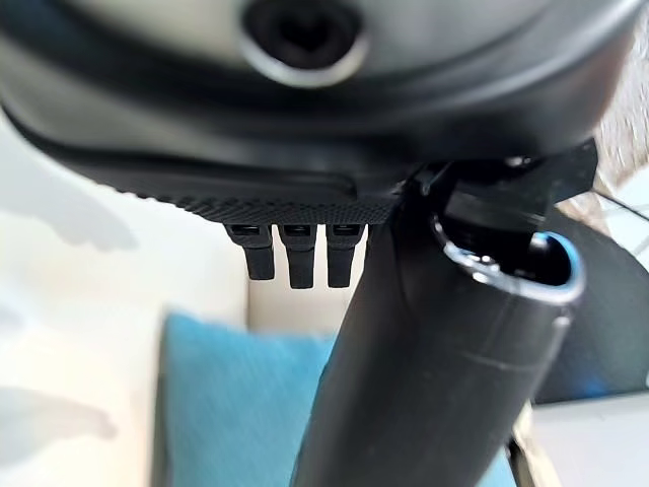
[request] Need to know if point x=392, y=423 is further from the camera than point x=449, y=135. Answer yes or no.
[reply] Yes
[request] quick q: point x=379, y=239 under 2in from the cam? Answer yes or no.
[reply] No
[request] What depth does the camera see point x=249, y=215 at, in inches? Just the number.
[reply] 3.2
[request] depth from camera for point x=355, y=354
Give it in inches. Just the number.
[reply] 3.0
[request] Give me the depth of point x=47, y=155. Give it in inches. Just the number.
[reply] 2.2
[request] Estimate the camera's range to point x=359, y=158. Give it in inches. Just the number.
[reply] 2.2
